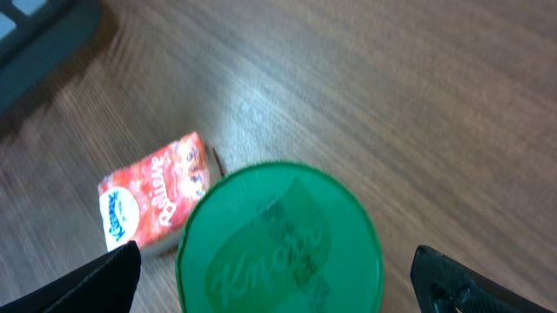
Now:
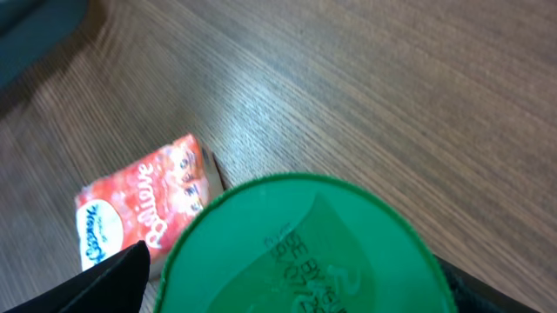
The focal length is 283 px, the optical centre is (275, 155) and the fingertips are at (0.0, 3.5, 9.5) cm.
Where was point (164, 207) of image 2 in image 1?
[173, 192]
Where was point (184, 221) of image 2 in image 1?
[189, 203]
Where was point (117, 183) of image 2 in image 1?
[133, 173]
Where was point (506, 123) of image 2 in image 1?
[461, 123]
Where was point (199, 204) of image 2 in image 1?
[203, 189]
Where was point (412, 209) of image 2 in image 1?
[381, 195]
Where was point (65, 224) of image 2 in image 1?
[87, 209]
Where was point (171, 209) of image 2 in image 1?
[180, 194]
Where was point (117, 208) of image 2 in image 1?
[133, 193]
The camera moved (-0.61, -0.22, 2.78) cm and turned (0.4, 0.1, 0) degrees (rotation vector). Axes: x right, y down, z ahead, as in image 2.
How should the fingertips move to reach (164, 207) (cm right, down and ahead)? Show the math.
In image 1: (173, 192)
Lens distortion: small
Corrected for the turn = (173, 192) rotated by (-0.4, -0.1, 0) degrees = (172, 194)
Shift in y = 194 − 207 = -13 px
Pixels from centre = 194 − 155 = 39 px
Depth = (focal length × move down − pixels from centre × move ahead) / shift = (283 × (-0.22) − 39 × 2.78) / (-13) = (-62.26 − 108.42) / (-13) = -170.68 / (-13) = 13.1 cm
Right of the camera = (x − centre x) × depth / focal length = (164 − 275) × 13.1 / 283 = -5.1 cm
Down from the camera = (y − centre y) × depth / focal length = (207 − 155) × 13.1 / 283 = 2.4 cm
Offset = (right, down, depth) − fingertips = (-5.1, 2.4, 13.1) − (0.0, 3.5, 9.5) = (-5.1, -1.1, 3.6) cm
Between the fingers? no
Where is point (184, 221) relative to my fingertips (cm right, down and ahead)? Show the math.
In image 1: (189, 203)
Lens distortion: small
Corrected for the turn = (189, 203) rotated by (-0.4, -0.1, 0) degrees = (188, 205)
Shift in y = 205 − 221 = -16 px
Pixels from centre = 205 − 155 = 50 px
Depth = (focal length × move down − pixels from centre × move ahead) / shift = (283 × (-0.22) − 50 × 2.78) / (-16) = (-62.26 − 139) / (-16) = -201.26 / (-16) = 12.6 cm
Right of the camera = (x − centre x) × depth / focal length = (184 − 275) × 12.6 / 283 = -4.1 cm
Down from the camera = (y − centre y) × depth / focal length = (221 − 155) × 12.6 / 283 = 2.9 cm
Offset = (right, down, depth) − fingertips = (-4.1, 2.9, 12.6) − (0.0, 3.5, 9.5) = (-4.1, -0.6, 3.1) cm
Between the fingers? no
